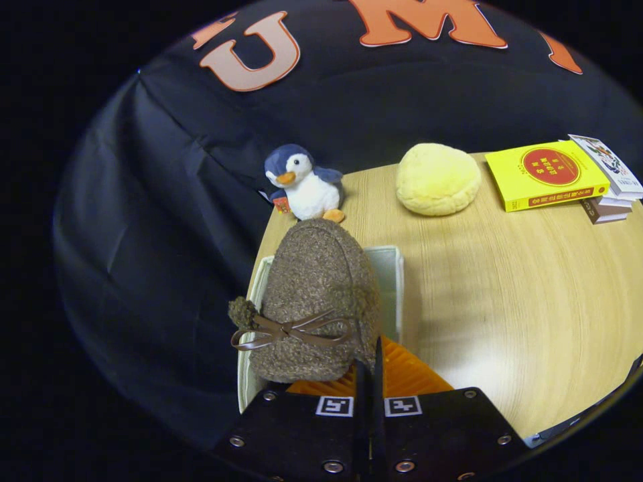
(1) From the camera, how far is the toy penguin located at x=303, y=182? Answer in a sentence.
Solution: The z-distance from the camera to the toy penguin located at x=303, y=182 is 46.0 cm.
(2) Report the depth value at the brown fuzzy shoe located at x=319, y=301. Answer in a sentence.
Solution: The depth of the brown fuzzy shoe located at x=319, y=301 is 13.0 cm.
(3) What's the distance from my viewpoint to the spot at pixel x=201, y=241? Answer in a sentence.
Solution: From the lens, the spot at pixel x=201, y=241 is about 79.5 cm away.
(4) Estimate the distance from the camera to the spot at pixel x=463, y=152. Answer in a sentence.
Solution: In this image, the depth of the spot at pixel x=463, y=152 is roughly 33.0 cm.
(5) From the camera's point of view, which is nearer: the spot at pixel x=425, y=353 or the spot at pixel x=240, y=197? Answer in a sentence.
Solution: For the spot at pixel x=425, y=353 versus the spot at pixel x=240, y=197, closer to the camera is the spot at pixel x=425, y=353.
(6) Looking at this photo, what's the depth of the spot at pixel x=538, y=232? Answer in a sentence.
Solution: The range from the camera to the spot at pixel x=538, y=232 is 25.8 cm.
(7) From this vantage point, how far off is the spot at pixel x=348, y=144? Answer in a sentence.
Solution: By my estimate, the spot at pixel x=348, y=144 is 62.4 cm from the camera.
